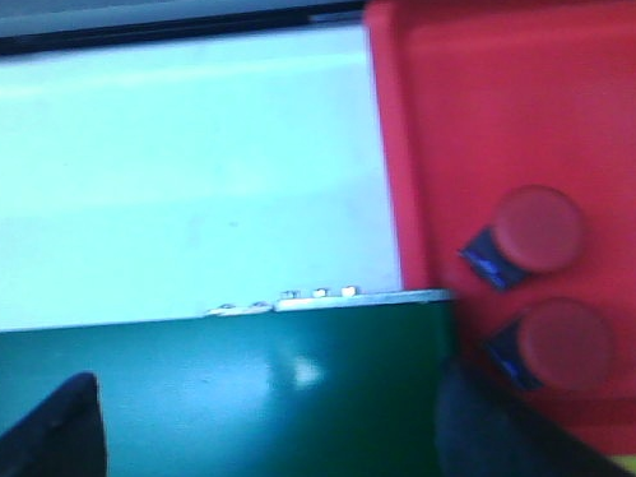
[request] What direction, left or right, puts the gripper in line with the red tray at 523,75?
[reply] right
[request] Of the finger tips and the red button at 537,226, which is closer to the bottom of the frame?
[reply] the finger tips
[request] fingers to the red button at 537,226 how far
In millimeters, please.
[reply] 195
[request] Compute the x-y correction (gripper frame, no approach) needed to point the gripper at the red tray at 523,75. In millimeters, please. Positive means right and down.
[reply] 143, -34
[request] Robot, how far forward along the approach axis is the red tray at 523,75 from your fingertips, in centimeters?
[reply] 27.3
